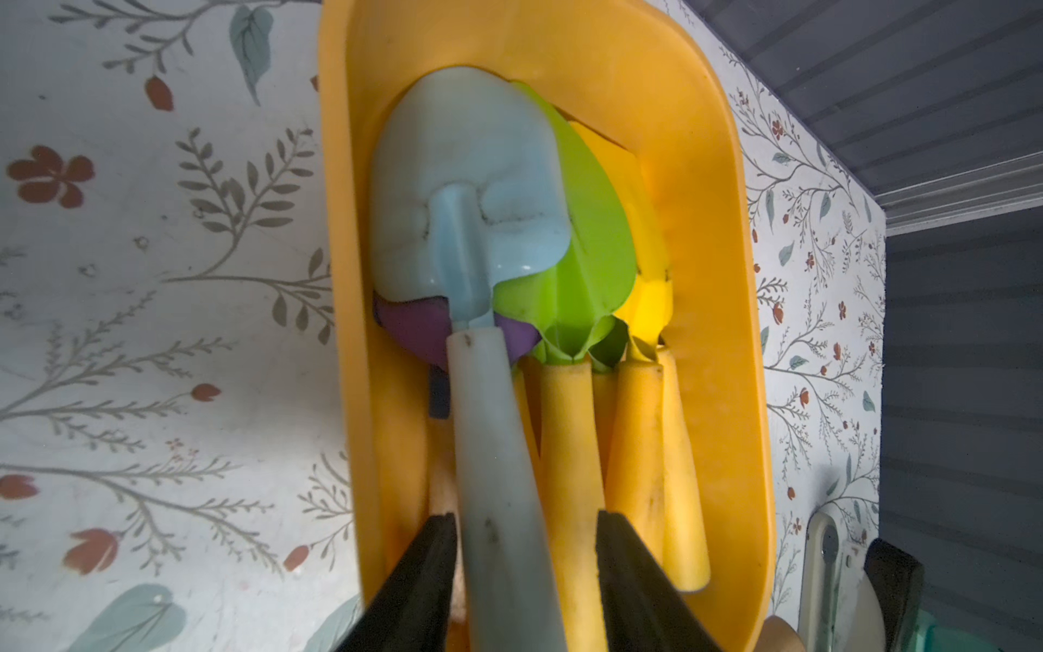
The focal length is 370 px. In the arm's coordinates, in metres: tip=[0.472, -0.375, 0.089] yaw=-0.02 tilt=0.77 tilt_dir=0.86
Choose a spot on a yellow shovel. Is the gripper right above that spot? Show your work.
Yellow shovel: pixel (649, 476)
Spot straight below the gripper: (520, 532)
Offset right in the picture ≈ 0.065 m
Offset up in the picture ≈ 0.001 m
Picture right, in the arm's axes = (cos(yaw), sin(yaw)) = (cos(-0.02), sin(-0.02)) = (1.000, -0.020)
Picture up, in the arm's axes = (-sin(yaw), cos(yaw)) = (0.020, 1.000)
Move = offset right × picture right + offset up × picture up = 0.065 × (1.000, -0.020) + 0.001 × (0.020, 1.000) = (0.065, 0.000) m
Target = tip + move = (0.472, -0.375) + (0.065, 0.000) = (0.537, -0.375) m
Distance to move = √(0.065² + 0.000²) = 0.065 m
Lined up (within 0.02 m)? 0.065 ≥ 0.02, so no
